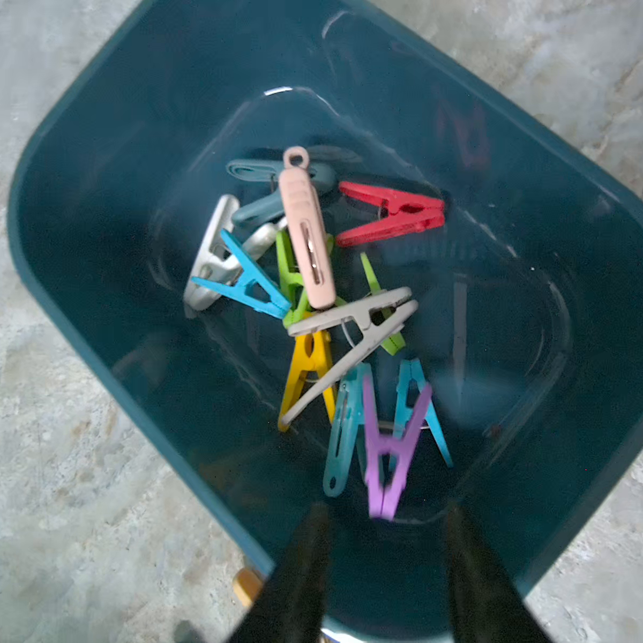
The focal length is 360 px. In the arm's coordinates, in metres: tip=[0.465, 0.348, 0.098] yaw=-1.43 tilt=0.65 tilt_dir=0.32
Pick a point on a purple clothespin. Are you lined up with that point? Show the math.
Purple clothespin: at (388, 446)
Where the gripper would land if lowered vertically: (396, 471)
Offset right in the picture: about -0.003 m
Offset up in the picture: about 0.009 m
Picture right, in the arm's axes = (cos(yaw), sin(yaw)) = (cos(-1.43), sin(-1.43)) = (0.140, -0.990)
Picture up, in the arm's axes = (-sin(yaw), cos(yaw)) = (0.990, 0.140)
Move = offset right * picture right + offset up * picture up = -0.003 * (0.140, -0.990) + 0.009 * (0.990, 0.140) = (0.008, 0.004) m
Goal = tip + move = (0.465, 0.348) + (0.008, 0.004) = (0.473, 0.352) m
Distance to move = sqrt(0.008^2 + 0.004^2) = 0.009 m
Lined up (within 0.02 m)? 0.009 < 0.02, so yes
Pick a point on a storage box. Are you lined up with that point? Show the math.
Storage box: at (89, 184)
Where the gripper would land if lowered vertically: (396, 471)
Offset right in the picture: about -0.151 m
Offset up in the picture: about 0.123 m
Picture right, in the arm's axes = (cos(yaw), sin(yaw)) = (cos(-1.43), sin(-1.43)) = (0.140, -0.990)
Picture up, in the arm's axes = (-sin(yaw), cos(yaw)) = (0.990, 0.140)
Move = offset right * picture right + offset up * picture up = -0.151 * (0.140, -0.990) + 0.123 * (0.990, 0.140) = (0.101, 0.167) m
Goal = tip + move = (0.465, 0.348) + (0.101, 0.167) = (0.566, 0.515) m
Distance to move = sqrt(0.101^2 + 0.167^2) = 0.195 m
Lined up (within 0.02 m)? 0.195 >= 0.02, so no
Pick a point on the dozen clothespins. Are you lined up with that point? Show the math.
Dozen clothespins: at (304, 239)
Where the gripper would land if lowered vertically: (396, 471)
Offset right in the picture: about -0.041 m
Offset up in the picture: about 0.095 m
Picture right, in the arm's axes = (cos(yaw), sin(yaw)) = (cos(-1.43), sin(-1.43)) = (0.140, -0.990)
Picture up, in the arm's axes = (-sin(yaw), cos(yaw)) = (0.990, 0.140)
Move = offset right * picture right + offset up * picture up = -0.041 * (0.140, -0.990) + 0.095 * (0.990, 0.140) = (0.088, 0.054) m
Goal = tip + move = (0.465, 0.348) + (0.088, 0.054) = (0.553, 0.402) m
Distance to move = sqrt(0.088^2 + 0.054^2) = 0.103 m
Lined up (within 0.02 m)? 0.103 >= 0.02, so no
